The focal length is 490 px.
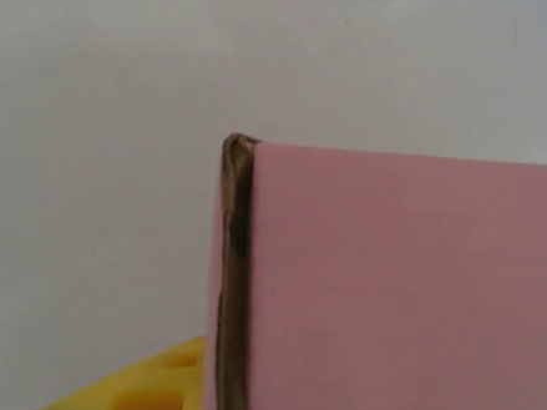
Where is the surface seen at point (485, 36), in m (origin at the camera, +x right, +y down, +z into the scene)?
(0.184, -0.147, 0.432)

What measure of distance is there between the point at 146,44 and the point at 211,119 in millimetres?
68

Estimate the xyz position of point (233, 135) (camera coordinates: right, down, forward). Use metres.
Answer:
(-0.026, -0.045, 0.314)

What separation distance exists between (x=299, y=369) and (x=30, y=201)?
251mm

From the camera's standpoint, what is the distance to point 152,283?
267mm

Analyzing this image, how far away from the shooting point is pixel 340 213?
0.179 ft

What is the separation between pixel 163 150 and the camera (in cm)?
29.5

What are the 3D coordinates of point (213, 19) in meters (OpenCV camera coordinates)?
(-0.043, -0.133, 0.340)

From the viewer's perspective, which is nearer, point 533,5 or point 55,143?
point 55,143

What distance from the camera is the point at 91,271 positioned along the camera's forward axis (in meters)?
0.258

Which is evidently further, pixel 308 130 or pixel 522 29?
pixel 522 29

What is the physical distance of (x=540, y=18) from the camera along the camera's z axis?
0.467m

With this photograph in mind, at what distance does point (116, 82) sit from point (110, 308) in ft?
0.457

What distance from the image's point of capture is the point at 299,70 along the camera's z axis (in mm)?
351

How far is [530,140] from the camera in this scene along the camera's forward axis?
40.5 centimetres

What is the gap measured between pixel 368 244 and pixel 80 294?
0.763 ft

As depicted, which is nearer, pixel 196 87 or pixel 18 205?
pixel 18 205

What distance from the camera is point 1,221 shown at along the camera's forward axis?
250 mm

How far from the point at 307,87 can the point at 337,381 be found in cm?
31.7

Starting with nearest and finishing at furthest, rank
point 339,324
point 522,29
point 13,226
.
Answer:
1. point 339,324
2. point 13,226
3. point 522,29

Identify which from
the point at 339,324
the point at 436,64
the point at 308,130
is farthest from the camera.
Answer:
the point at 436,64

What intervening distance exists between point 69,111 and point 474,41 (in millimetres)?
337

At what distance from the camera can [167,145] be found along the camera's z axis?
297 mm
